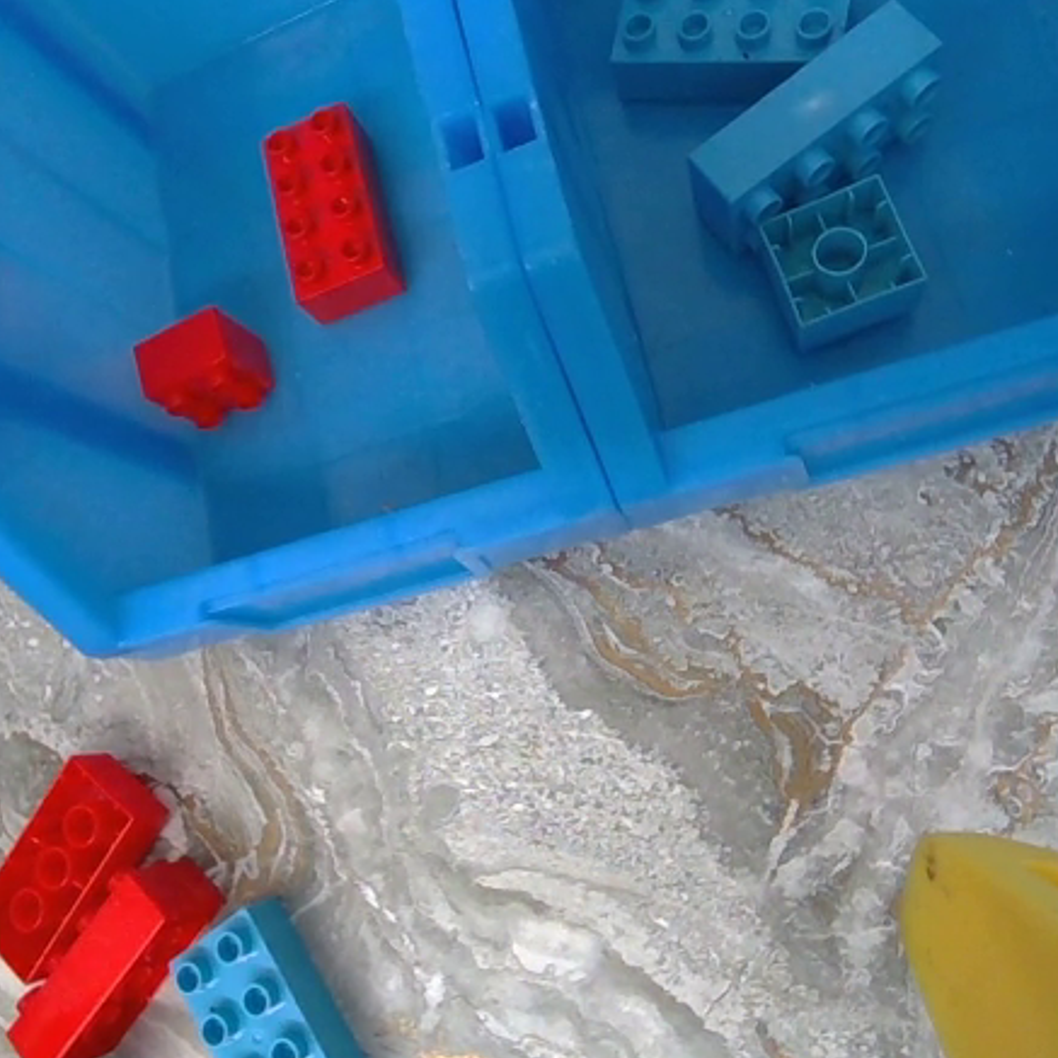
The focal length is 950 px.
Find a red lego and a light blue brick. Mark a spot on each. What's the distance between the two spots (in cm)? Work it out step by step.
Red lego: at (330, 211), depth: about 29.8 cm
Light blue brick: at (821, 129), depth: about 23.9 cm
Offset across the image: about 13.2 cm
Depth offset = 29.8 - 23.9 = 5.9 cm
Straight-line distance = sqrt(offset across the image^2 + depth offset^2) = sqrt(13.2^2 + 5.9^2) = 14.5 cm
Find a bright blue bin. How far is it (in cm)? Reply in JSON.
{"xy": [88, 98], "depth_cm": 32.2}
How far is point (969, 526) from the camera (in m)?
0.243
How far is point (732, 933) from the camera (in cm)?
24.5
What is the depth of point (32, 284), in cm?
26.7
